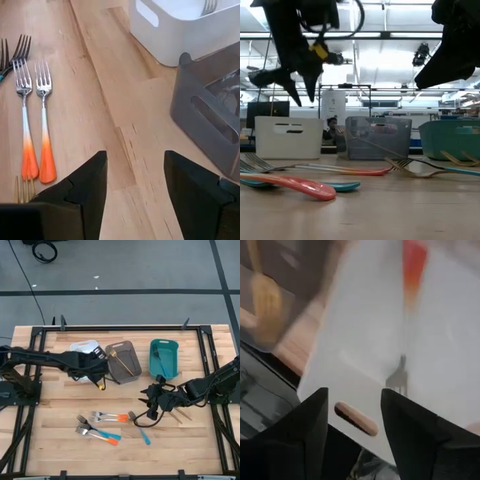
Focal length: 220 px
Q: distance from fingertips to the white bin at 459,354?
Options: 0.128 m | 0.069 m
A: 0.128 m
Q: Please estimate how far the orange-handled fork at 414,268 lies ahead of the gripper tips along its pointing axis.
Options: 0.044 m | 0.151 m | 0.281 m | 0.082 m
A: 0.082 m
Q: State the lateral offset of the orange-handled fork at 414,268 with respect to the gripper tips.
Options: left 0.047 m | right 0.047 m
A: right 0.047 m
